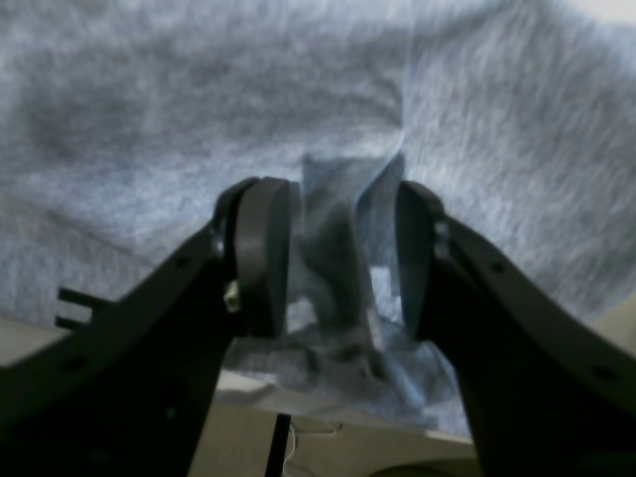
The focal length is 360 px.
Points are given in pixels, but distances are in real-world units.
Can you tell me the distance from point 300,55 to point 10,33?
10.0 cm

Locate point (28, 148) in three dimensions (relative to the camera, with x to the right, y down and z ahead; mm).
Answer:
(-111, -35, 145)

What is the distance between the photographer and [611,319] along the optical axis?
150mm

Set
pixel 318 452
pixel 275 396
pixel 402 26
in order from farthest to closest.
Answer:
pixel 318 452, pixel 275 396, pixel 402 26

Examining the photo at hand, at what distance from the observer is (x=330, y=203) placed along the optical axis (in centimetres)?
13.2

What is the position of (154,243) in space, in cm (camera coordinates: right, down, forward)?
(-6.6, 0.2, 15.3)

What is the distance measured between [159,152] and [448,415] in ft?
0.514

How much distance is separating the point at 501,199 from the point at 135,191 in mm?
142

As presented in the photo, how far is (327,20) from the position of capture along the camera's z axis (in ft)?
0.382

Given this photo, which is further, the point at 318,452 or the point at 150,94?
the point at 318,452

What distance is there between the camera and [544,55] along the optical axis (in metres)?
0.113

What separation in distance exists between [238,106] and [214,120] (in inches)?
0.43

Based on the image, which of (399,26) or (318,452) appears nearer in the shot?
(399,26)

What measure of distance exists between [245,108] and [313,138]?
0.088ft

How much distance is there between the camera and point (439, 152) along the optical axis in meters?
0.131

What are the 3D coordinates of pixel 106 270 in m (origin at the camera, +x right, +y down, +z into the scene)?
(-0.091, 0.014, 0.163)

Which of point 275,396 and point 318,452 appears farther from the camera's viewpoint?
point 318,452

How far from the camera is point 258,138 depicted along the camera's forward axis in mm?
138

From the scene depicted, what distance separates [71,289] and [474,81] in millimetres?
185

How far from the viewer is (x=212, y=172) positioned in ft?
0.473

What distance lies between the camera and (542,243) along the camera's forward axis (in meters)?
0.133

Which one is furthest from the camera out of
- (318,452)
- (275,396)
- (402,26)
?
(318,452)

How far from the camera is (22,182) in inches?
5.86
